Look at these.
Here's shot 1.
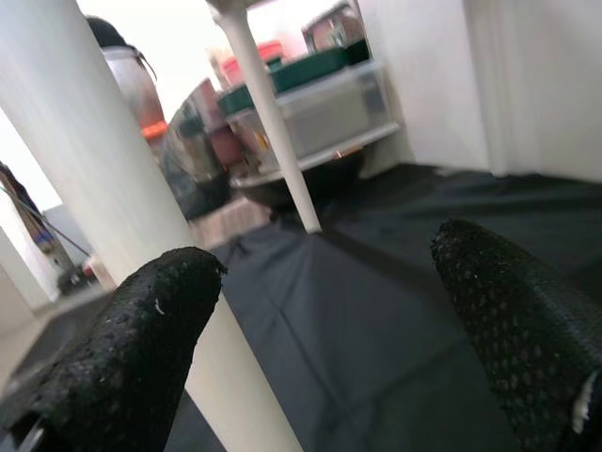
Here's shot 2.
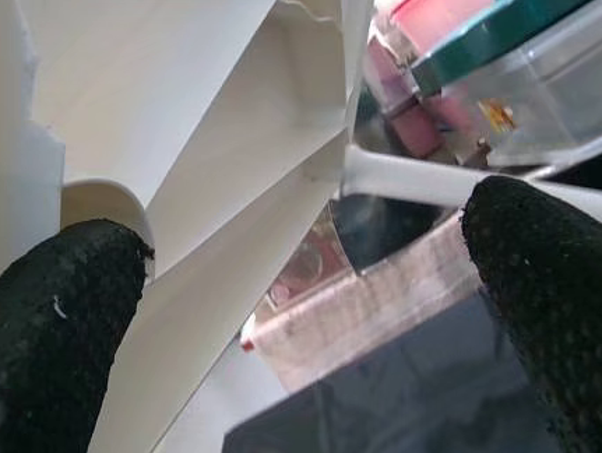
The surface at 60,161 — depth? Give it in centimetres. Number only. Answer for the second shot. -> 9
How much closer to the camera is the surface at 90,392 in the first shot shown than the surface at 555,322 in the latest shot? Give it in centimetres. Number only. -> 2
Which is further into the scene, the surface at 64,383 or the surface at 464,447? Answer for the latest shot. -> surface at 464,447
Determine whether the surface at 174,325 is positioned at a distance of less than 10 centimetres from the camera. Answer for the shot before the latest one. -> yep
